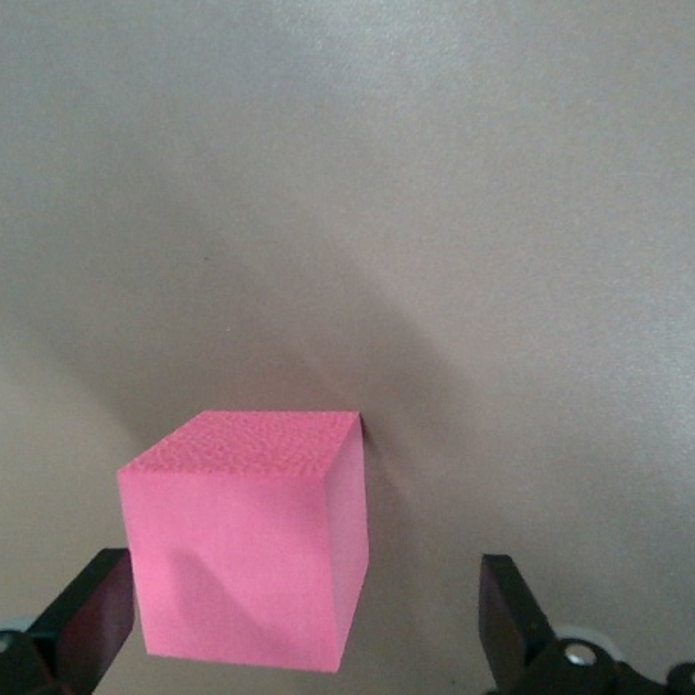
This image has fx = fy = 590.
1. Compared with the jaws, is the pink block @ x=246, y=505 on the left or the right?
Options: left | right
left
